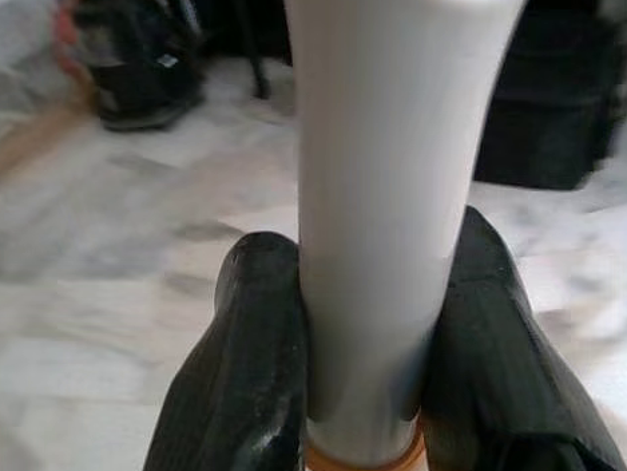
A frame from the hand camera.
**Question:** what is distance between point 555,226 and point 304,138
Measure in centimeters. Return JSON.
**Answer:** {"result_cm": 115.1}

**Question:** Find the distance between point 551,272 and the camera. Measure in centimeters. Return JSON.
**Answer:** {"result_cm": 101.1}

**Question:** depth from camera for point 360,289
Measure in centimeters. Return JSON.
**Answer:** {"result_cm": 6.7}

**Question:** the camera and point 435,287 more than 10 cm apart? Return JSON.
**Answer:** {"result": false}

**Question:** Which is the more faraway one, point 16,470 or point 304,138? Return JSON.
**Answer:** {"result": "point 16,470"}

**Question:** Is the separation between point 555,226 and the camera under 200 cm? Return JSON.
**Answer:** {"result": true}

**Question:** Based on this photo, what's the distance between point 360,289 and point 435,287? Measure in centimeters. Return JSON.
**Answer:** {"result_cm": 1.0}

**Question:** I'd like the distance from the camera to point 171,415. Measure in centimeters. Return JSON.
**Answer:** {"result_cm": 6.2}

